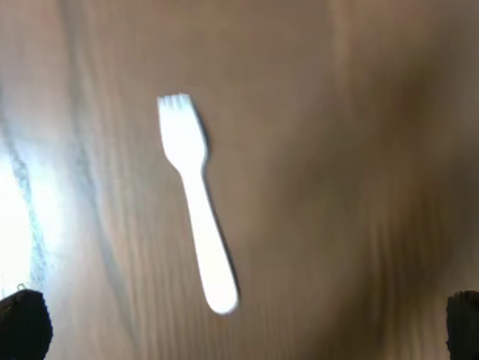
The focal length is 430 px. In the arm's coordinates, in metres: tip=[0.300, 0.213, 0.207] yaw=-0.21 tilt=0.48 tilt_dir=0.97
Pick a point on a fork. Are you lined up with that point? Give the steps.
Fork: at (181, 130)
Where the gripper would land: (181, 206)
Error right in the image: about 0.000 m
Error up in the image: about 0.055 m
Image right, in the arm's axes = (cos(yaw), sin(yaw)) = (cos(-0.21), sin(-0.21)) = (0.978, -0.208)
Image up, in the arm's axes = (-sin(yaw), cos(yaw)) = (0.208, 0.978)
Move = error right * image right + error up * image up = 0.000 * (0.978, -0.208) + 0.055 * (0.208, 0.978) = (0.011, 0.054) m
New position = tip + move = (0.300, 0.213) + (0.011, 0.054) = (0.311, 0.267) m
Distance to move = sqrt(0.011^2 + 0.054^2) = 0.055 m
Lined up (within 0.02 m)? 0.055 >= 0.02, so no
